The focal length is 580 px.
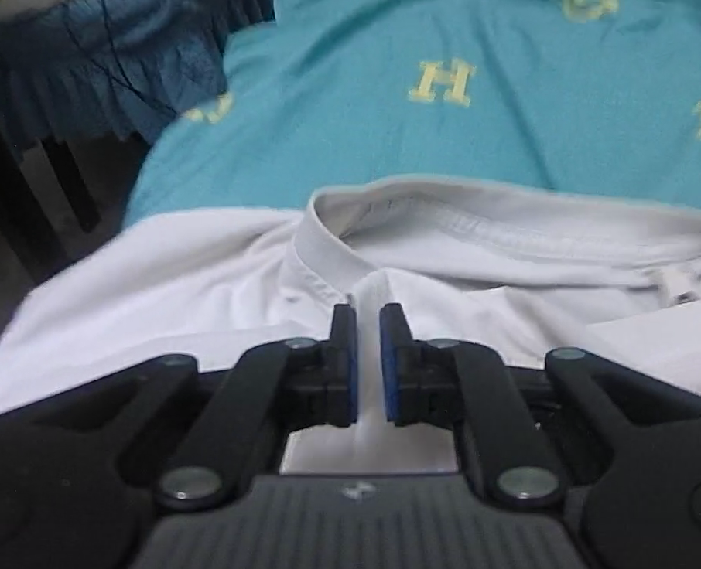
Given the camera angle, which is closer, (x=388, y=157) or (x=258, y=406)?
(x=258, y=406)

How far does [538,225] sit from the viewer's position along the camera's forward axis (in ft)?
0.646

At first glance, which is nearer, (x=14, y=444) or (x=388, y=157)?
(x=14, y=444)

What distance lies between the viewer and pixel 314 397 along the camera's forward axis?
0.096m

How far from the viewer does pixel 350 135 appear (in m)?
0.330

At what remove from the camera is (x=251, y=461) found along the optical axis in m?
0.068

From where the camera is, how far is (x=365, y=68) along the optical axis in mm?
382

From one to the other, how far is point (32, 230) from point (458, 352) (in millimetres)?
697

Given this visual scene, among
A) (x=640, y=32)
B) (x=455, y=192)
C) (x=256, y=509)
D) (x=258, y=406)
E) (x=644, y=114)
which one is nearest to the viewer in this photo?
(x=256, y=509)

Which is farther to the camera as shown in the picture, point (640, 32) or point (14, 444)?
point (640, 32)

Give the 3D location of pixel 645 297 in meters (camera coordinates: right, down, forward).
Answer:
(0.103, 0.008, 0.183)

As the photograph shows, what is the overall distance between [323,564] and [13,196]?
2.327 feet

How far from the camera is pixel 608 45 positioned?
0.350 metres

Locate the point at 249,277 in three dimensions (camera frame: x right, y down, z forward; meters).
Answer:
(-0.038, -0.002, 0.214)

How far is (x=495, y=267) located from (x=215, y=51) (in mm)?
638

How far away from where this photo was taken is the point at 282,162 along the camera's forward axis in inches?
12.84

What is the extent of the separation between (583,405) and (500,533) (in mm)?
28

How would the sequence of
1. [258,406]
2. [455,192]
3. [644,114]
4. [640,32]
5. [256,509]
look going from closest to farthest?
[256,509], [258,406], [455,192], [644,114], [640,32]

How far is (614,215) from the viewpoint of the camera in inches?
7.54

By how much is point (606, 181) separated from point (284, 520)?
0.255m

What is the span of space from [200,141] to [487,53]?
206 millimetres

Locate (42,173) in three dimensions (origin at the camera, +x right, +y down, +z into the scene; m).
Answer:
(-0.694, -0.225, 1.148)

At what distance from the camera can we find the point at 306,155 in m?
0.325
